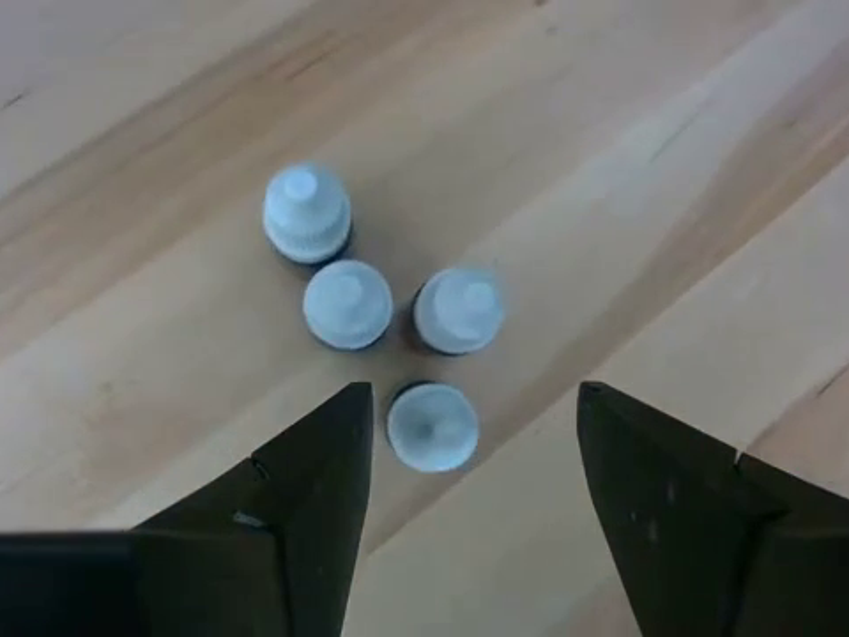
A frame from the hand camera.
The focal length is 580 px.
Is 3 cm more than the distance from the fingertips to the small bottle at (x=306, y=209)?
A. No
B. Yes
A
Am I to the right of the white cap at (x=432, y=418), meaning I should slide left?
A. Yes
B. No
A
